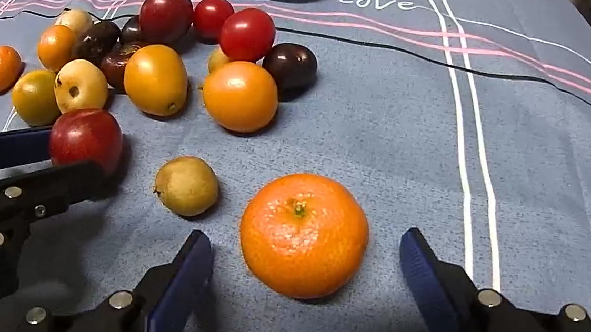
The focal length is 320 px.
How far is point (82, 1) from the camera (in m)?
0.26
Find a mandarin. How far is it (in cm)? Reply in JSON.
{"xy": [304, 234], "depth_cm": 9.8}
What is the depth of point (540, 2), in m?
0.27
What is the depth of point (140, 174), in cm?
14.9
